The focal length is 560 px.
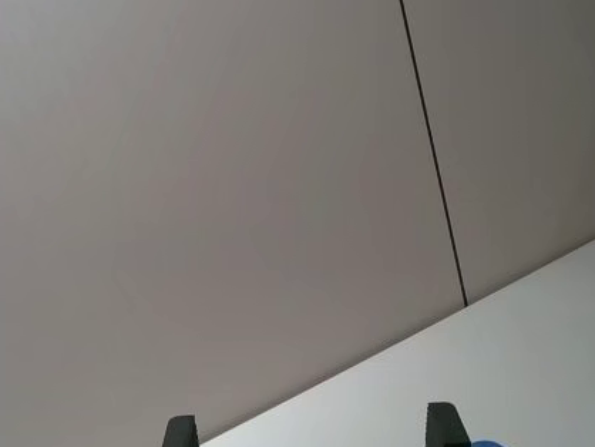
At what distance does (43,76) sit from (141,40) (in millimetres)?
90

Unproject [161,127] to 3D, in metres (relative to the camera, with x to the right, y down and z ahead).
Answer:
(-0.125, -0.088, 0.515)

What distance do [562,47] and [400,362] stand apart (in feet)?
1.422

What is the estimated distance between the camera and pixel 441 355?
1.972 feet

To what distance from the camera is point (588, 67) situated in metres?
0.721

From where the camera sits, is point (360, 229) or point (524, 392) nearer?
point (524, 392)

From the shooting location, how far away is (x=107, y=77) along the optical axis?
1.608ft

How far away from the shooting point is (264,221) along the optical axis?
0.571 m

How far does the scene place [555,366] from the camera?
53.3 cm

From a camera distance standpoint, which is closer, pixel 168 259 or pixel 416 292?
pixel 168 259

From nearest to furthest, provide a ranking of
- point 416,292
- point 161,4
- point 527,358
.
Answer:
point 161,4
point 527,358
point 416,292

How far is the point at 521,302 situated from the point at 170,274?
40.6cm

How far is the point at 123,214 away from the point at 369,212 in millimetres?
263

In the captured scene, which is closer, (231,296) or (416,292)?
(231,296)

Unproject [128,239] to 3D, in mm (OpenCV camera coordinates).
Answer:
(-157, 15, 516)

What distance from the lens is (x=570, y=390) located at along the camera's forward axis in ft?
1.628

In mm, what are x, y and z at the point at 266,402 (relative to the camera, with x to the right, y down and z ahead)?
(-33, 194, 601)

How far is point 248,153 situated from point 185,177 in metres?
0.067

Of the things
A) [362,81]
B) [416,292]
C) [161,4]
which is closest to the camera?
[161,4]

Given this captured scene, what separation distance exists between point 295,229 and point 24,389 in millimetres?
298

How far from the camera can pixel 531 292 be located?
67.4 cm

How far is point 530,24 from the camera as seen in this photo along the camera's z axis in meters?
0.673

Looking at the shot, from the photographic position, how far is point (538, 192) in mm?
721
